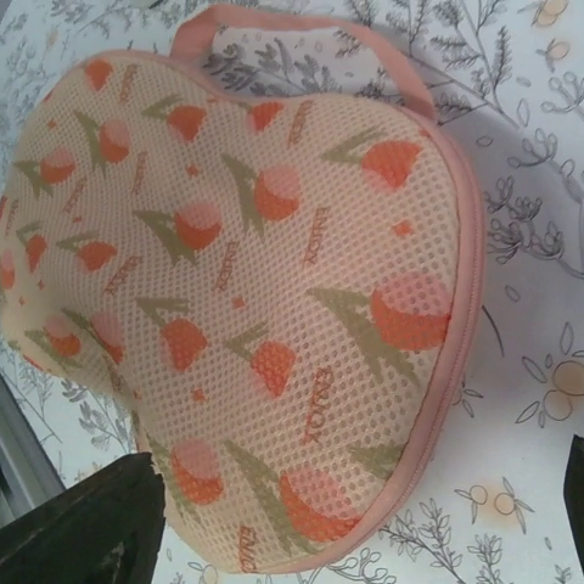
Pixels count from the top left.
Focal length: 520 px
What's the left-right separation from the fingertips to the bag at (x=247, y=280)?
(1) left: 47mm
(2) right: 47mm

1

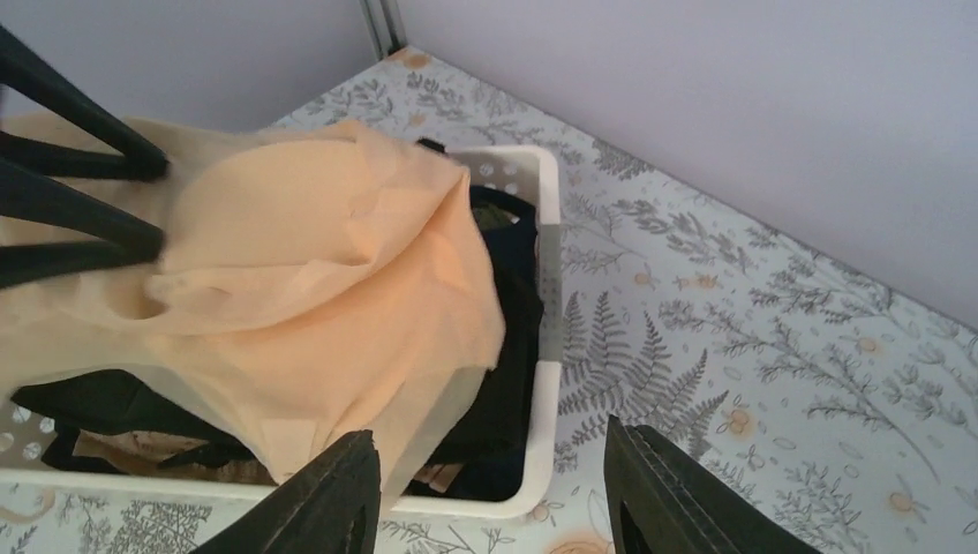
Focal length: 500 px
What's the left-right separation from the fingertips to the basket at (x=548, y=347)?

right: 20mm

